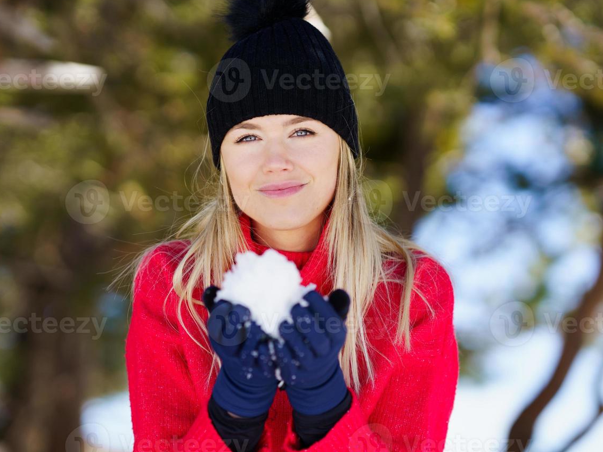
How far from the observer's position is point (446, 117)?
26.7 ft

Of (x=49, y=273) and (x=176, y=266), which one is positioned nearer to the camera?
(x=176, y=266)

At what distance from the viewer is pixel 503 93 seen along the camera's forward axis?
26.2 ft

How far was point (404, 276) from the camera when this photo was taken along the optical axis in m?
2.68

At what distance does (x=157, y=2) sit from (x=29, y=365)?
244 inches

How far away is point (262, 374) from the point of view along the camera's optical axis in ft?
6.25

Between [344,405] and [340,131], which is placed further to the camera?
[340,131]

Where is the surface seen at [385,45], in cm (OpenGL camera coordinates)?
(80, 172, -719)

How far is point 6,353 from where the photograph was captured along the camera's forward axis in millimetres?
11972

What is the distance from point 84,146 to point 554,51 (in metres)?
4.64

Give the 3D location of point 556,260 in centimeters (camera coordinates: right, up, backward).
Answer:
(297, -40, -894)

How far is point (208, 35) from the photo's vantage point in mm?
6927

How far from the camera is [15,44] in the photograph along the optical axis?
6.47m

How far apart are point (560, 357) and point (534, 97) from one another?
2.66 metres

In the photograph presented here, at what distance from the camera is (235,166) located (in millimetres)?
2483

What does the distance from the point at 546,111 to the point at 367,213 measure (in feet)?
18.8

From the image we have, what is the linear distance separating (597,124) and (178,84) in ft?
13.0

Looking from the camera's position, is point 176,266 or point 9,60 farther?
point 9,60

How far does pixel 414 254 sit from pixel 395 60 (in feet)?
15.1

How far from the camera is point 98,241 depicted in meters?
10.3

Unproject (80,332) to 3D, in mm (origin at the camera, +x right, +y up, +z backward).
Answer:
(-3002, -1449, -10125)

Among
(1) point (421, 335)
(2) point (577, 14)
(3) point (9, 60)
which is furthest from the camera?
(2) point (577, 14)

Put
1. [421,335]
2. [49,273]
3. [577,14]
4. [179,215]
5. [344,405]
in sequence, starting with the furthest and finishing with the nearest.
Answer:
[49,273], [179,215], [577,14], [421,335], [344,405]
